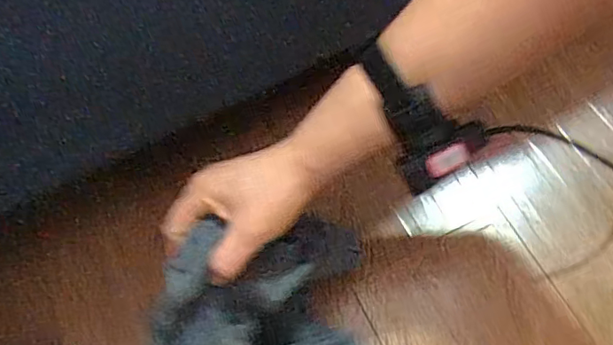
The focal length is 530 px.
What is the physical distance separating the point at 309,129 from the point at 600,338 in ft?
1.045

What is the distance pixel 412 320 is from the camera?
482 millimetres

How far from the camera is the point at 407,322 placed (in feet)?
1.581

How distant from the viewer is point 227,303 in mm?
400

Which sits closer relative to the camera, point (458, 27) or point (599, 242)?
point (458, 27)

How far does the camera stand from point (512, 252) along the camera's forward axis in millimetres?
497

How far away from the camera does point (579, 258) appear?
0.481 m

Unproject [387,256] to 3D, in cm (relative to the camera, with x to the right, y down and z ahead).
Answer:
(7.9, 8.2, 50.8)

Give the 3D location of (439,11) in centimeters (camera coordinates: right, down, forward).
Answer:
(8.2, -9.8, 32.7)

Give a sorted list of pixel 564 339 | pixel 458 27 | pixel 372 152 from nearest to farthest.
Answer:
pixel 458 27, pixel 372 152, pixel 564 339

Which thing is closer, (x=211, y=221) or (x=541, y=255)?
(x=211, y=221)

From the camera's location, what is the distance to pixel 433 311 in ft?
1.583

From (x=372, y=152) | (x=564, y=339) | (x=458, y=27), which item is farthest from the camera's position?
(x=564, y=339)

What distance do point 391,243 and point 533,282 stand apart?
13.8cm

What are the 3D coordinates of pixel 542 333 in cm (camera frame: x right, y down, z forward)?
(21.1, 14.5, 45.3)

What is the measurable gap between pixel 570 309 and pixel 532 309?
0.034 metres

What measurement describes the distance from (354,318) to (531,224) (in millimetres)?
198

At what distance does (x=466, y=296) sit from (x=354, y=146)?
0.699 feet

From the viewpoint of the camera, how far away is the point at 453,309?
48.0cm

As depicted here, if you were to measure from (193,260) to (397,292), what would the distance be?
8.21 inches

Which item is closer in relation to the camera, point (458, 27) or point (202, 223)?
point (458, 27)

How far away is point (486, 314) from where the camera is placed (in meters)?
0.472

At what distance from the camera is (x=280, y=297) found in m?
0.414
